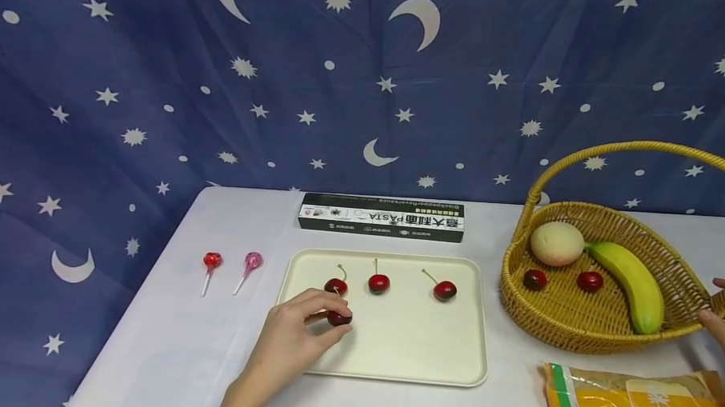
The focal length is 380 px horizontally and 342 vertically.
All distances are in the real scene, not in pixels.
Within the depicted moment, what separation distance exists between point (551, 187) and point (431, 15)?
1.277 ft

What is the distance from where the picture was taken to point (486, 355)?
19.37 inches

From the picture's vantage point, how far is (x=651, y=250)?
552 mm

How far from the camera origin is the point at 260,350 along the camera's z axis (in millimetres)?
402

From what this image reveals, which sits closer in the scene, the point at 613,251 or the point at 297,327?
the point at 297,327

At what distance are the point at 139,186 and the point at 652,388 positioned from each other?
79.3cm

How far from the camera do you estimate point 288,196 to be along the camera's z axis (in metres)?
0.733

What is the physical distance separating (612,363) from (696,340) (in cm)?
13.1

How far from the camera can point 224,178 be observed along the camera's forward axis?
0.745 metres

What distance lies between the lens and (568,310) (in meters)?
0.536

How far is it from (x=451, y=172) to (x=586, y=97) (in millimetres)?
234

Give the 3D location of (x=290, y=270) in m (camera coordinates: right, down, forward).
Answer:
(-0.115, 0.120, 0.607)

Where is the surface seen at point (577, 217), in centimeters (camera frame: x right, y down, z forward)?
(34.9, 2.6, 60.7)

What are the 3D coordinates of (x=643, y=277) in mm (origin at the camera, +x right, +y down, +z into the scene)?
(399, 117, 519)

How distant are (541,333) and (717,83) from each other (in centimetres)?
43.8

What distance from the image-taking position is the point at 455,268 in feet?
1.967

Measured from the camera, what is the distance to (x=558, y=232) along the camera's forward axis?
56.3 centimetres

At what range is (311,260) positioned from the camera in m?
0.616

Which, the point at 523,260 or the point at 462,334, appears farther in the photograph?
the point at 523,260

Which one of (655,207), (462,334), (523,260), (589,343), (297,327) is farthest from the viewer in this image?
(655,207)

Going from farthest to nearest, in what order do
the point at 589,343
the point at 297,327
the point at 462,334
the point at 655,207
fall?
the point at 655,207, the point at 462,334, the point at 589,343, the point at 297,327

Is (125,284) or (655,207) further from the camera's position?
(655,207)

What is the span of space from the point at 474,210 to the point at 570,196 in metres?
0.169
